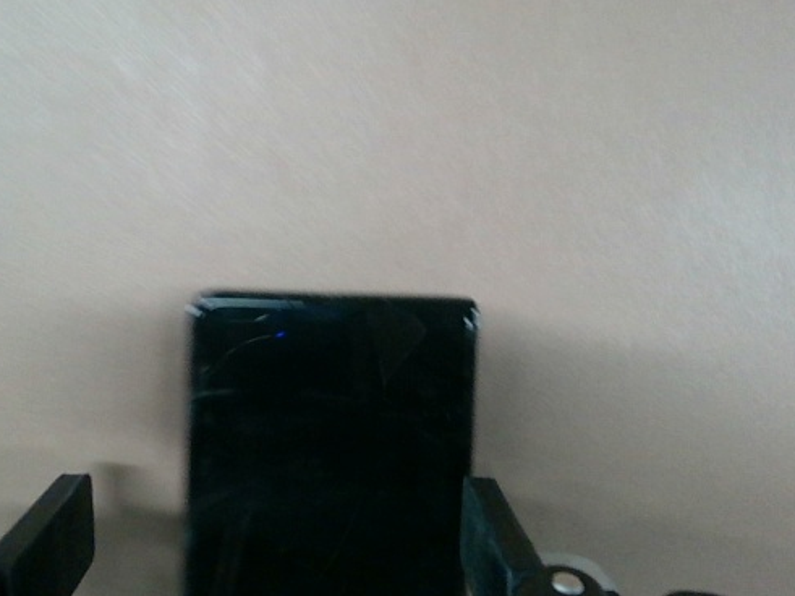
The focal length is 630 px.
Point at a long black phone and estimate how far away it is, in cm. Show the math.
Position in the image: (331, 455)
Endpoints: (189, 462), (468, 469)
Apparent size = √((468 - 189)² + (469 - 462)²) = 279 px
Actual size ≈ 6.7 cm
Distance from the camera = focal length · actual size / apparent size = 630 · 6.7 / 279 = 15.1 cm
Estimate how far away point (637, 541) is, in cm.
17.1
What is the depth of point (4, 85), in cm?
15.7
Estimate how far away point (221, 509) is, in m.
0.151
